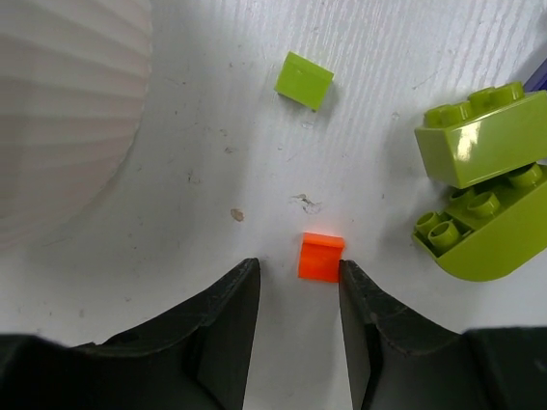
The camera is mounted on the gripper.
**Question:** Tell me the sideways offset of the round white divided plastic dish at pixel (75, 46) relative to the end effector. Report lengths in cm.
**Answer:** left by 3.9

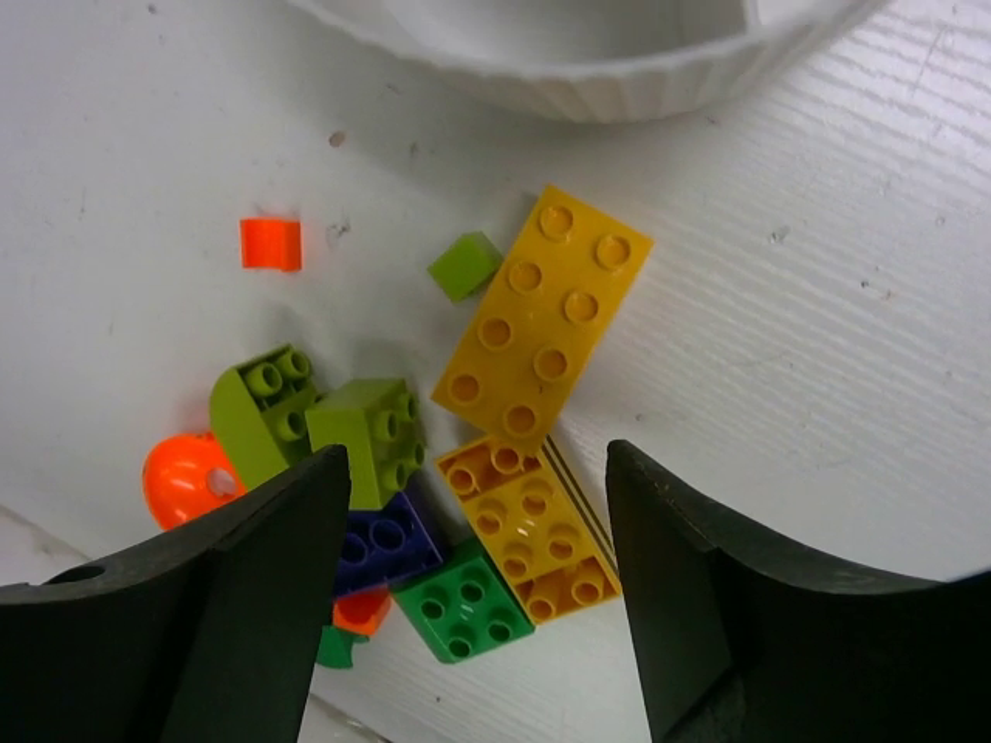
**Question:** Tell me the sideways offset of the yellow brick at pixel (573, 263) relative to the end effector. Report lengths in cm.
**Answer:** right by 2.4

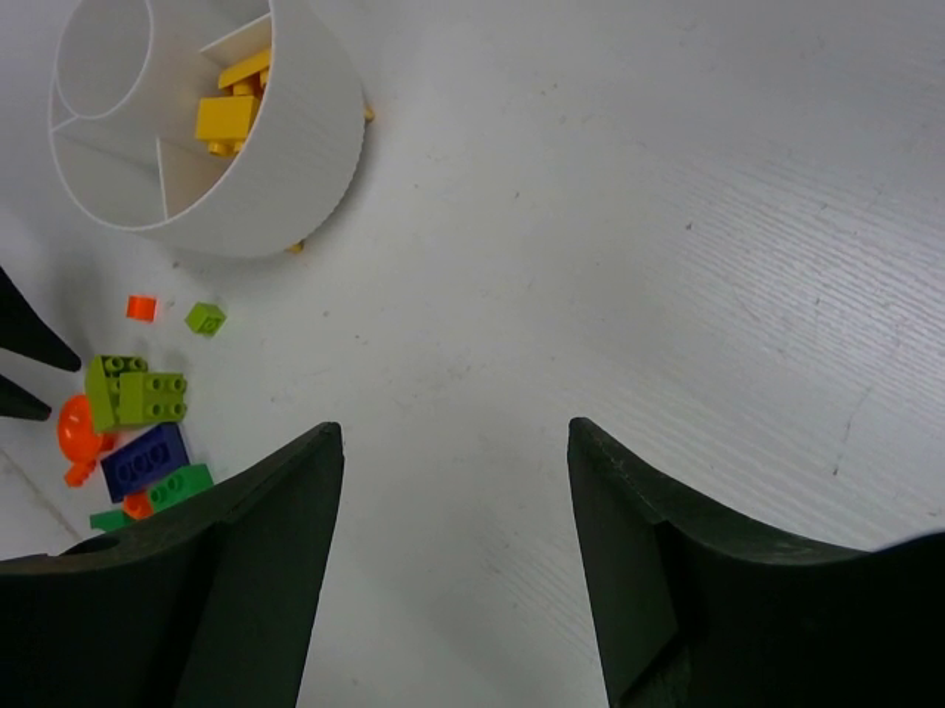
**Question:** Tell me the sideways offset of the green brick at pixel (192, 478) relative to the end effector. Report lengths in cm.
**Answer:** left by 16.9

